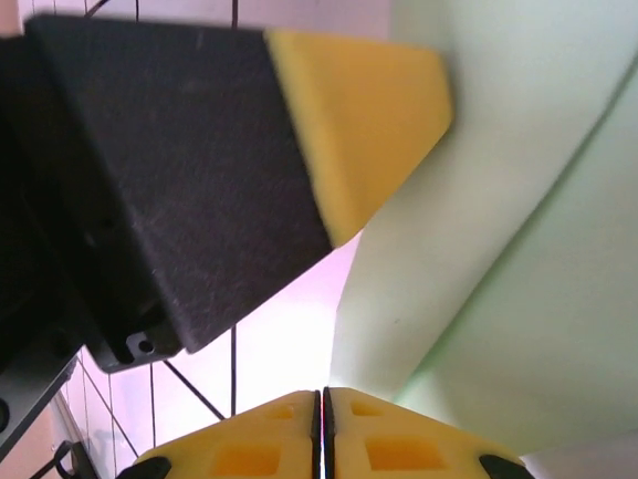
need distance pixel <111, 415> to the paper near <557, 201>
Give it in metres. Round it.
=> My estimate is 0.39 metres.
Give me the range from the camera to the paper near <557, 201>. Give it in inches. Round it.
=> Estimated at 3 inches.
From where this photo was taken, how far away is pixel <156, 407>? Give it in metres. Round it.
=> Around 0.26 metres.
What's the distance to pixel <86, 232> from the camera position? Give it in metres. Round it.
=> Close to 0.08 metres.
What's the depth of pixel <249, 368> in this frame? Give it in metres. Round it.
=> Looks like 0.17 metres.
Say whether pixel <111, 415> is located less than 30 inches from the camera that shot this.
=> yes
